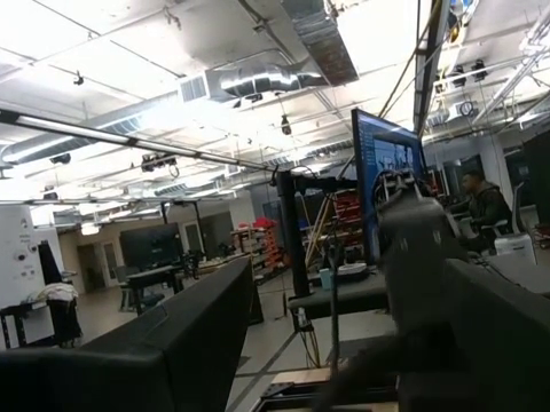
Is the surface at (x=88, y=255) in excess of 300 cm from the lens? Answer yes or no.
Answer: Yes
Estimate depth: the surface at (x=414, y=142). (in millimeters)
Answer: 1398 mm
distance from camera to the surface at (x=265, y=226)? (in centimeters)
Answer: 488.5 cm
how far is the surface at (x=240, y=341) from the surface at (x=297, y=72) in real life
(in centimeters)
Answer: 376.0 cm
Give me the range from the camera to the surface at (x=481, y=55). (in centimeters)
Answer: 428.4 cm
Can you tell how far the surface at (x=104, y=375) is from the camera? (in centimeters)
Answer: 4.5 cm
